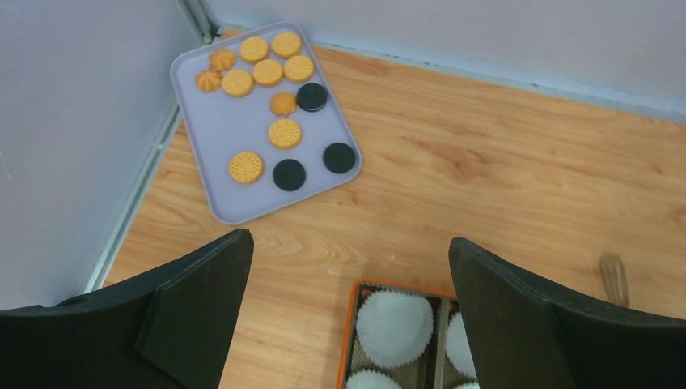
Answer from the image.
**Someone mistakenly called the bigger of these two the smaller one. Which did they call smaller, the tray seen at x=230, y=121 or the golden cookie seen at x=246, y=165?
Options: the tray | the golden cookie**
the tray

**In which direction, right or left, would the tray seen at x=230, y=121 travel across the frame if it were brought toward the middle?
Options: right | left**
right

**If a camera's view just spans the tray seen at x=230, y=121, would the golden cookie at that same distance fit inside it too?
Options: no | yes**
yes

